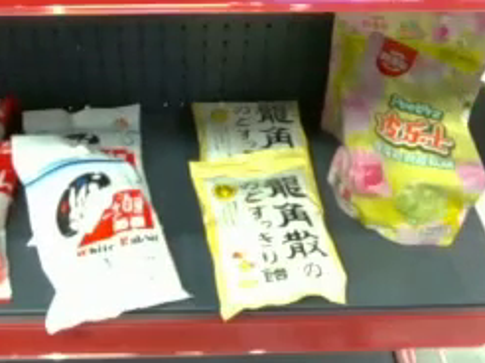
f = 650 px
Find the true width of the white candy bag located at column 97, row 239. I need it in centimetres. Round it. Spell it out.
twelve centimetres

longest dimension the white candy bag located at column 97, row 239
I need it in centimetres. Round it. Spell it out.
eighteen centimetres

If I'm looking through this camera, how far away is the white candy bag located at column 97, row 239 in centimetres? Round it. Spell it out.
sixty-three centimetres

